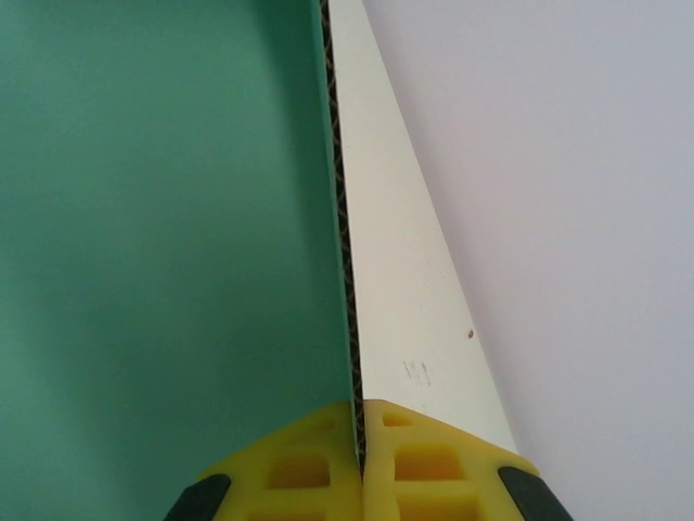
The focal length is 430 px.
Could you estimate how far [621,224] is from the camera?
1.140 ft

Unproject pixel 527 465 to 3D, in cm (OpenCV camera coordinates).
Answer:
(2.7, 3.1, 6.3)

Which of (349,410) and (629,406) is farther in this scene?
(629,406)

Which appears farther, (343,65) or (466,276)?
(466,276)

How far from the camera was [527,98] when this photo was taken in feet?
1.17

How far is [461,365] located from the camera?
0.42 metres

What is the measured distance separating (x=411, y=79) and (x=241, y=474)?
0.41 metres

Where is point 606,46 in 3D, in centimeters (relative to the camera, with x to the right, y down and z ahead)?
(19.5, -16.2, 31.8)

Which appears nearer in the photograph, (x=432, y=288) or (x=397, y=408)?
(x=397, y=408)

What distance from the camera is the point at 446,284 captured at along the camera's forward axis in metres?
0.44

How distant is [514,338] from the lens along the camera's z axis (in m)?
0.43

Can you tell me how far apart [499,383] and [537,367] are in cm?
5.5

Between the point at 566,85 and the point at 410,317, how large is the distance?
0.23m

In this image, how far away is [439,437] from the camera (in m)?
0.07

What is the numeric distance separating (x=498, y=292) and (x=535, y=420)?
0.15 m

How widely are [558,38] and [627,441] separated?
36.7cm

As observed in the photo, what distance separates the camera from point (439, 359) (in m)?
0.39

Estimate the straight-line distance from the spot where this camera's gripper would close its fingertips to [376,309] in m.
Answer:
0.23

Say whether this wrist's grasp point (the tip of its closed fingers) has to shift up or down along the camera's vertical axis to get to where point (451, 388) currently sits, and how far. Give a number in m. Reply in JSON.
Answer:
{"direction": "down", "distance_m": 0.083}

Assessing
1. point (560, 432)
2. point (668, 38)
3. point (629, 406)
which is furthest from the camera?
point (560, 432)

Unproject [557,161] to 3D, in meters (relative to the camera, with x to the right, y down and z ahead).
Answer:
(0.178, -0.084, 0.359)

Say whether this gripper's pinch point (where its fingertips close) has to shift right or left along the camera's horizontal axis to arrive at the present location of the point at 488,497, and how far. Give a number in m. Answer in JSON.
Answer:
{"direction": "right", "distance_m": 0.018}

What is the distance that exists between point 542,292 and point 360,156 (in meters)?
0.21

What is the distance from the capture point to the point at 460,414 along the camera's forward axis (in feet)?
1.30

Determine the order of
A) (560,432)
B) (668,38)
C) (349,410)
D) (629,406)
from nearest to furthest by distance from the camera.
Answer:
(349,410)
(668,38)
(629,406)
(560,432)

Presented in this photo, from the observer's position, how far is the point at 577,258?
0.37 meters

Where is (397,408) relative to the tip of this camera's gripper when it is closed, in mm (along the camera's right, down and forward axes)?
(9, -6, -8)
